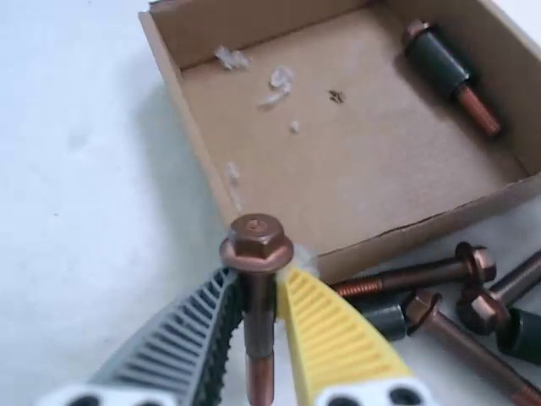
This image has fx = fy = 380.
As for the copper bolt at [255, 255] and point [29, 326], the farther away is point [29, 326].
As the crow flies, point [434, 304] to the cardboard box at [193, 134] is 0.140 m.
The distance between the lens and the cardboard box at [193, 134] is 0.194 m.
